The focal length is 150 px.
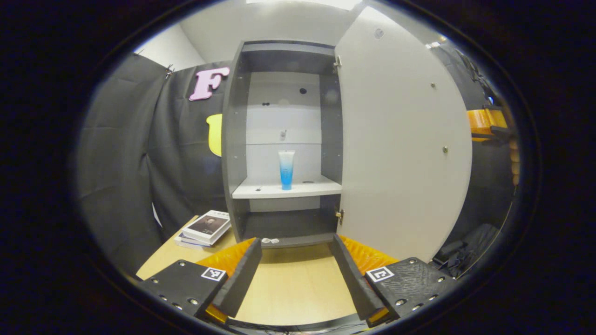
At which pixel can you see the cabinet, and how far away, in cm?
(235, 140), 49.4 cm

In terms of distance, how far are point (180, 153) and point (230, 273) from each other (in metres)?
1.086

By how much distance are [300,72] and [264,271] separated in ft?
3.599

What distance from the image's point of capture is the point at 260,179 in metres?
0.651

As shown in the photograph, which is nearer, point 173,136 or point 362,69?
point 362,69

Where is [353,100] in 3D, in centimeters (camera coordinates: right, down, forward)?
(16.4, -22.9, 36.7)

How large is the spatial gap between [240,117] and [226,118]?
180mm

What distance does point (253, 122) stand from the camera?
2.252ft

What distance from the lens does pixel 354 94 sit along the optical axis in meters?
0.354

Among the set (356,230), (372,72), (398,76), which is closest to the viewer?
(398,76)

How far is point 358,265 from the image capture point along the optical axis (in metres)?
0.084

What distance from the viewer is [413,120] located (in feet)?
0.621

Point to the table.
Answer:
[298, 284]

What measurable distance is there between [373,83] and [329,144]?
391mm

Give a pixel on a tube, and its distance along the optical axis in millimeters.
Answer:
[286, 168], 474 millimeters

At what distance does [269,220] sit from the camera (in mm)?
657

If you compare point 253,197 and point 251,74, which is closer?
point 253,197

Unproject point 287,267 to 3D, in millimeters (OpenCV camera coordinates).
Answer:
(-34, 437, 465)

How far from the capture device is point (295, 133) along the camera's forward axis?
2.386 ft

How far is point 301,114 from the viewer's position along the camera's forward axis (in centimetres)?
71.7
